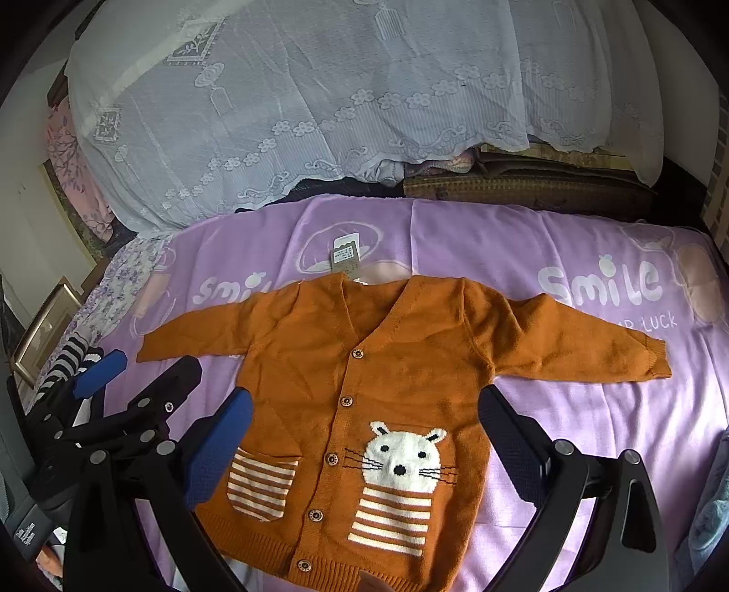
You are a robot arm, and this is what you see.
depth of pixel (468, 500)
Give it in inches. 7.7 in
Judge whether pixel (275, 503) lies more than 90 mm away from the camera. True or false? true
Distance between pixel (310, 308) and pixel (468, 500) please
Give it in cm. 32.4 cm
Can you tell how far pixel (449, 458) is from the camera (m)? 0.229 m
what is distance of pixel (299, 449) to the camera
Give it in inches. 10.3 in
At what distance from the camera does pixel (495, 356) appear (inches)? 11.4 in
